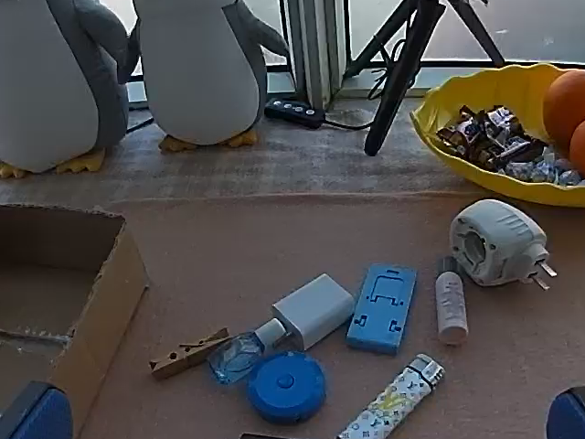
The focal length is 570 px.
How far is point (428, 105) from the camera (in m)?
0.517
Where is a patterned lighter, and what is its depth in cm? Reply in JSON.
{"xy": [392, 406], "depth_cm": 32.9}
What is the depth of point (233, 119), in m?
0.556
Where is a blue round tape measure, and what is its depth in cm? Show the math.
Pixel: (289, 388)
Edges: (246, 388), (325, 388)
Apparent span = 325 − 246 = 79 px
Real span ≈ 5.0 cm
Distance from the camera = focal length × real span / apparent span = 570 × 5.0 / 79 = 36.1 cm
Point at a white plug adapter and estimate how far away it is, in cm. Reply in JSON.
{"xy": [493, 244], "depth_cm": 37.4}
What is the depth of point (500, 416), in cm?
32.5
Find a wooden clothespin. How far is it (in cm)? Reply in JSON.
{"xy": [191, 356], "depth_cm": 37.0}
